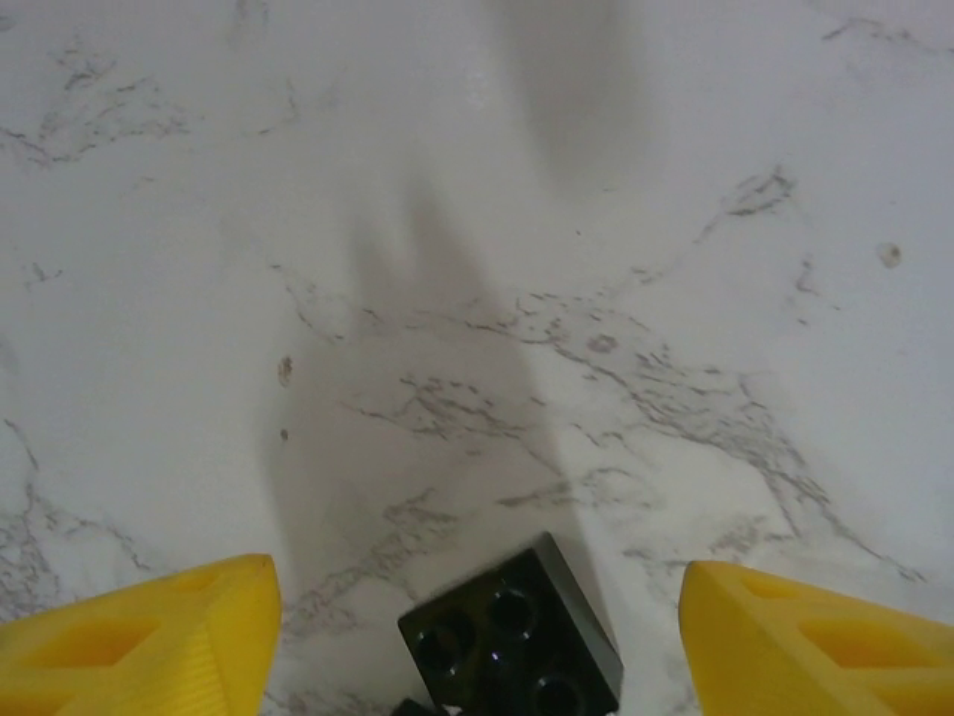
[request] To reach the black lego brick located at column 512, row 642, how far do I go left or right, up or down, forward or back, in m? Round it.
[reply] Right 0.01 meters, then down 0.02 meters, then forward 0.01 meters
